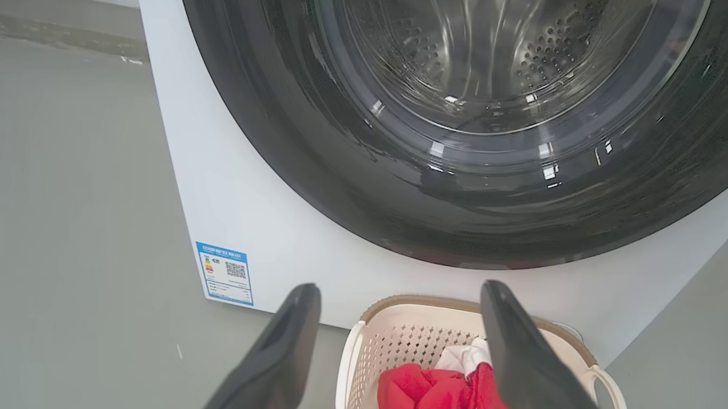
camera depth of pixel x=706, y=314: 28.7 inches
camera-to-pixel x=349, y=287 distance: 20.9 inches
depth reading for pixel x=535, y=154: 15.0 inches
